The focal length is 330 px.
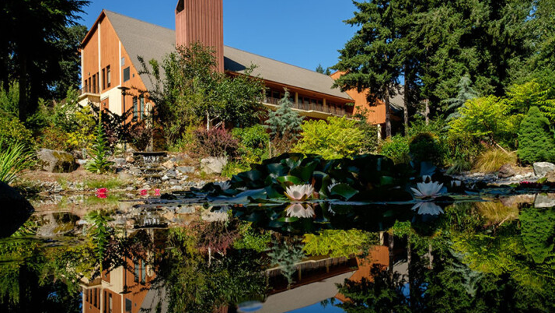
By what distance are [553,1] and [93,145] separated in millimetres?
25064

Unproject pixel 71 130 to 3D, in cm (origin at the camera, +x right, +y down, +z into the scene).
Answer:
(-681, -86, 1083)

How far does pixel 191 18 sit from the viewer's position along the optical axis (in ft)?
51.8

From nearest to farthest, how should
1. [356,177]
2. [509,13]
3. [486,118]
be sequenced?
[356,177] < [486,118] < [509,13]

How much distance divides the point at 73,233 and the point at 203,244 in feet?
2.46

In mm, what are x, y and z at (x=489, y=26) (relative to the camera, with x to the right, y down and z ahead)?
(9080, -5549, 14089)

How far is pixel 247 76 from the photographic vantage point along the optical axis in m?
16.0

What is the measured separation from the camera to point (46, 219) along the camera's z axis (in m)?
2.24

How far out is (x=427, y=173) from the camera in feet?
9.33

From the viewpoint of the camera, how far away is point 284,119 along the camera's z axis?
18.2m

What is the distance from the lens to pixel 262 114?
17.1 metres

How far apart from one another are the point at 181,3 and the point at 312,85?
10.8 m

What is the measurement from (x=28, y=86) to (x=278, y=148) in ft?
37.3

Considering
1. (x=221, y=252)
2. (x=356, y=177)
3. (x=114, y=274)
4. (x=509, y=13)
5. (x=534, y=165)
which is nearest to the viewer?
(x=114, y=274)

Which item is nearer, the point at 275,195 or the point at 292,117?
the point at 275,195

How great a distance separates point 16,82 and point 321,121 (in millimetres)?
14326

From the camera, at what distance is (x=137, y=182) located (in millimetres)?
7769

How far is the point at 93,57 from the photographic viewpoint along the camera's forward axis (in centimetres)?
1985

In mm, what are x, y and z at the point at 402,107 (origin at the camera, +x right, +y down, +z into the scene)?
(9752, -3798, 25684)

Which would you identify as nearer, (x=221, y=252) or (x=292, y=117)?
(x=221, y=252)

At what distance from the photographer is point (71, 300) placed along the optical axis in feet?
2.04

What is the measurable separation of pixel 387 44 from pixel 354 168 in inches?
627

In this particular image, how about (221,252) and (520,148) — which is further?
(520,148)
